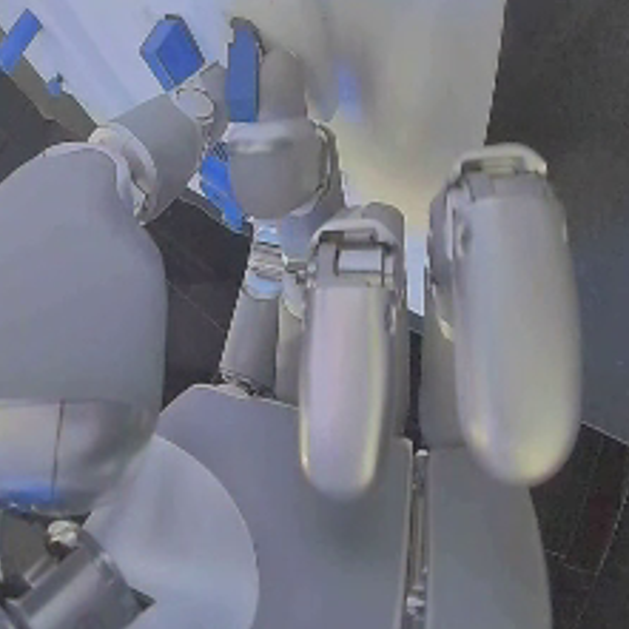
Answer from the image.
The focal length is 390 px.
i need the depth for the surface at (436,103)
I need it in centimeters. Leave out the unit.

11.2

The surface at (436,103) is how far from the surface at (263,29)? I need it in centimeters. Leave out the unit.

5.8

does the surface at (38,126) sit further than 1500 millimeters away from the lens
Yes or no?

No

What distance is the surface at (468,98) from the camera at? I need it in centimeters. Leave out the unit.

10.5

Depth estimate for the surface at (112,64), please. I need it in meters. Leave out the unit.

0.186

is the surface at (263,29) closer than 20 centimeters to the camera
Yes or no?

Yes

